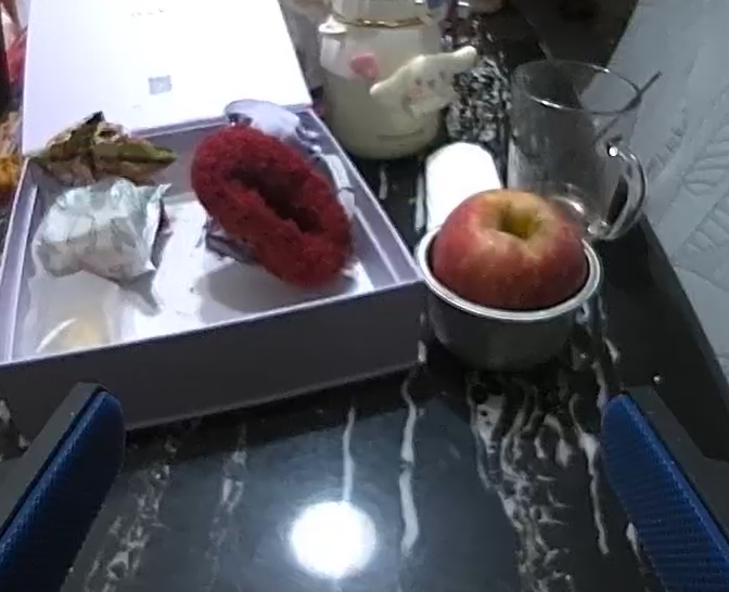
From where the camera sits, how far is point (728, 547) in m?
0.08

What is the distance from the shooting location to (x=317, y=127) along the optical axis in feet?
1.55

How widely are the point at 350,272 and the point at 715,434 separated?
9.44 inches

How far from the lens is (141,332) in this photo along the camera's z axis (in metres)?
0.38

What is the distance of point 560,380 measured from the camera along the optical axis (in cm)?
35.3

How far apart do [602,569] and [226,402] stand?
199 millimetres

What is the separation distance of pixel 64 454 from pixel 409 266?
0.845ft

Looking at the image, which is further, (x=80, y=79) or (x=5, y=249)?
(x=80, y=79)

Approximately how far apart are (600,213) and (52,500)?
1.285 feet

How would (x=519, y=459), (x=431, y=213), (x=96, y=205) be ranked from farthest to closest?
(x=431, y=213) > (x=96, y=205) > (x=519, y=459)

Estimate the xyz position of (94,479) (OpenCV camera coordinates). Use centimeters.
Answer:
(-4.6, 3.3, 10.7)

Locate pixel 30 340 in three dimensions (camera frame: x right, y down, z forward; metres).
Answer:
(-0.191, 0.031, 0.352)

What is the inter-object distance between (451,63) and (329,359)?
0.869 feet

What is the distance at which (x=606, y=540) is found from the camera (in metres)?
0.28

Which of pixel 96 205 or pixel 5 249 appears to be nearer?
pixel 5 249

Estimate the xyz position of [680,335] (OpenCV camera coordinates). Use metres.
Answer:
(0.192, 0.029, 0.376)

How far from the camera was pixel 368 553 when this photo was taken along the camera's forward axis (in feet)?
0.91

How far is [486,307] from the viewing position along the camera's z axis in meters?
0.32

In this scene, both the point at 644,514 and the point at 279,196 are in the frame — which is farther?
the point at 279,196

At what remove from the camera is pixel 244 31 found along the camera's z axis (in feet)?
1.68

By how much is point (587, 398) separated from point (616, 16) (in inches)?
130.88

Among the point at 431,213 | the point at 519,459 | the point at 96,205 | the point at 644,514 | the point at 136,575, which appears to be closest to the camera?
the point at 644,514

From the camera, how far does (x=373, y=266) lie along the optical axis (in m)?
0.40
